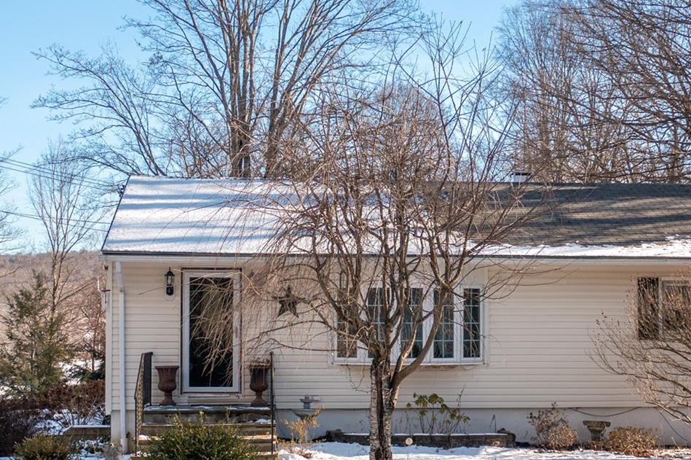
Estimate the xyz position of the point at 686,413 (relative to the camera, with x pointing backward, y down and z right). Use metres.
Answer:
(-14.24, 2.93, 5.47)

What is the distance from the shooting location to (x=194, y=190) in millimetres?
17129

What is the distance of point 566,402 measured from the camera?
14.4 meters

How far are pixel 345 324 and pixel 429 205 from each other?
1600 millimetres

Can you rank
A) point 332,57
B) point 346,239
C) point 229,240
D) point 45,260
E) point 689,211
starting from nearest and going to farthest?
point 346,239
point 229,240
point 689,211
point 332,57
point 45,260

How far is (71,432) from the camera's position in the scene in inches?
511

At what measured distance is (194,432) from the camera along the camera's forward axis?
9.54 m

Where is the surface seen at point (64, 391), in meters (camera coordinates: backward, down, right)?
(-19.51, 3.42, -5.92)

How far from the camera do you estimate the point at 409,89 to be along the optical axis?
10.1 metres

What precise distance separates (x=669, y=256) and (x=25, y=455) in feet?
31.1

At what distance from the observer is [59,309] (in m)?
41.4

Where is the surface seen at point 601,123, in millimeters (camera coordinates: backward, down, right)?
(-16115, -1846, 4497)

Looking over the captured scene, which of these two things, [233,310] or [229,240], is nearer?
[233,310]

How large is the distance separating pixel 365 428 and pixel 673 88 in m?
9.08

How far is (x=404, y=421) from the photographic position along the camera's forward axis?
14.2m

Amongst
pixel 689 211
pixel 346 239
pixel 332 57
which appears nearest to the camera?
pixel 346 239

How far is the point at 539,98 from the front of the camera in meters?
18.5

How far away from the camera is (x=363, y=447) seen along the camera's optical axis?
44.2ft

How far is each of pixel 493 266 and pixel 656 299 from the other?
8.09 ft

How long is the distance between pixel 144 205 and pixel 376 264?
6844 mm

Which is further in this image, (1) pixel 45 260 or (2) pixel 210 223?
(1) pixel 45 260

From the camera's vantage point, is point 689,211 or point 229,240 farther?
point 689,211

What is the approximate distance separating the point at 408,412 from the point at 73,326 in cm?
2881
